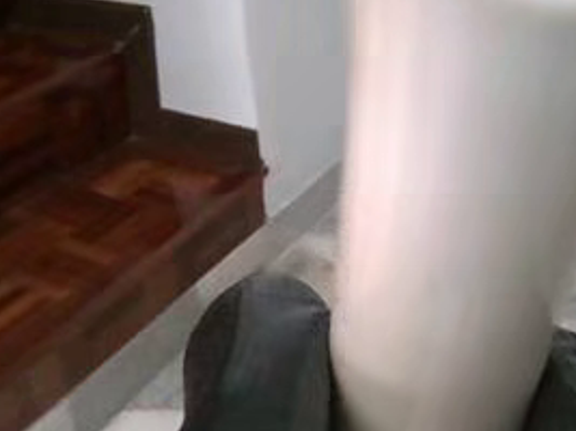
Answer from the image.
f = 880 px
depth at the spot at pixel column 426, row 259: 68 mm
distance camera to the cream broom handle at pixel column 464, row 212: 65 mm
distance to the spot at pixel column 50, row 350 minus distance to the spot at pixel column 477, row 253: 986 mm
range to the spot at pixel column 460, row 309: 70 mm
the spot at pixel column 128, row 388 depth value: 1203 mm
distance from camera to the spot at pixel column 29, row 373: 1026 mm
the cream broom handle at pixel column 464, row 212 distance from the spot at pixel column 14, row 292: 1126 mm
